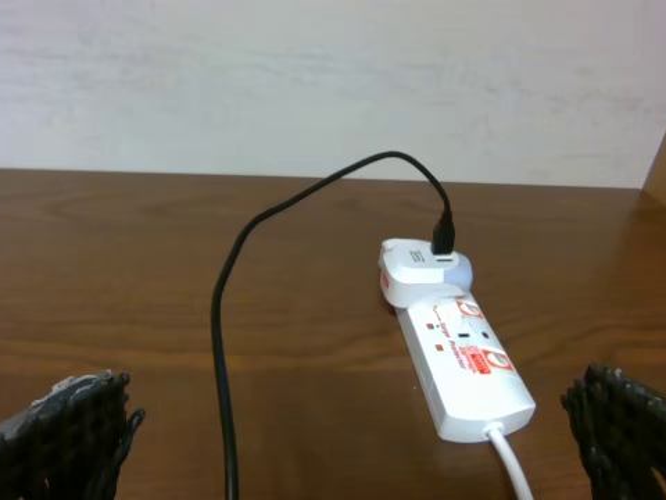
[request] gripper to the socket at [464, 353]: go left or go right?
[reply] right
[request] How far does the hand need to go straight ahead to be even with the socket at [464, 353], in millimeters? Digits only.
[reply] 177
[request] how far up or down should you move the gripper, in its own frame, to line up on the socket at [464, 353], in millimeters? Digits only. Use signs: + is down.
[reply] 120
